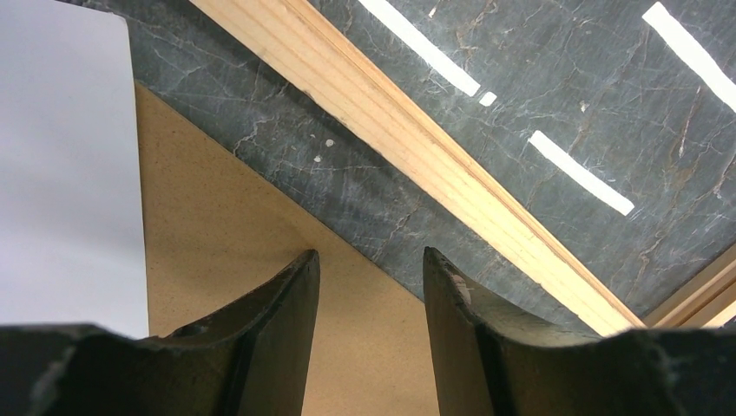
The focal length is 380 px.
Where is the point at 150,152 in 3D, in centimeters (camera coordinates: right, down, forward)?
(-7.2, -1.8, 12.0)

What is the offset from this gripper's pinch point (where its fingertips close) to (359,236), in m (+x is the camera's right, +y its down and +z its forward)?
(-0.004, -0.007, 0.006)

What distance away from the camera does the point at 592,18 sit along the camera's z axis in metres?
0.135

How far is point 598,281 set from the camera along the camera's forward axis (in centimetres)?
20.2

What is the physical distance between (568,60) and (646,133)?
0.190 ft

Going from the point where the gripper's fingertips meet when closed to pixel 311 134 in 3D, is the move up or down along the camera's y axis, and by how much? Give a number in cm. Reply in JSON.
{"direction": "up", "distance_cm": 4.5}

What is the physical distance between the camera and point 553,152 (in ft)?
0.519

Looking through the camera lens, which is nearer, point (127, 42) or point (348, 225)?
point (127, 42)

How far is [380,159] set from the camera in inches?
5.59

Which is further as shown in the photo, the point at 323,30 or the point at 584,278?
the point at 584,278

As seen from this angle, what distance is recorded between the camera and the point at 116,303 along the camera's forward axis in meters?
0.142

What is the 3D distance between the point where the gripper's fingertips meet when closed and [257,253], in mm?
44

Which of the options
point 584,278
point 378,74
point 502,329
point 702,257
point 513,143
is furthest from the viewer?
point 702,257

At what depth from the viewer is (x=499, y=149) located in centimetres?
15.1

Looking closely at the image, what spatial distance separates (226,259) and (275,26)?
0.086 metres

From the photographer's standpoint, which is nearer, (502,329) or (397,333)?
(502,329)

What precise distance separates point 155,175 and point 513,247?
132mm

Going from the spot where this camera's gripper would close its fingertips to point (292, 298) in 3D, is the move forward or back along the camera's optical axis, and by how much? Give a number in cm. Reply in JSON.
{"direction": "back", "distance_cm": 5.1}

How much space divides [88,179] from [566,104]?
0.173 metres

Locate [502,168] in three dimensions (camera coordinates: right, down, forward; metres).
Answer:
(0.054, -0.017, 0.156)

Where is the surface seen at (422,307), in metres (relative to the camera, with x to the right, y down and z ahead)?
(0.023, 0.047, 0.181)

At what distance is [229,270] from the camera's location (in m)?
0.147

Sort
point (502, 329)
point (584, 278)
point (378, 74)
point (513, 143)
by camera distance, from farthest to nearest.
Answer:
point (584, 278) > point (513, 143) > point (378, 74) > point (502, 329)

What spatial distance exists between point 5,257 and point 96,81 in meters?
0.071

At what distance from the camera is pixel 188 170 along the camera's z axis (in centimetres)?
12.5

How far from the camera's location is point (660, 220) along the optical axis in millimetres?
193

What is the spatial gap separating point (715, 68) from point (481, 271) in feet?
0.430
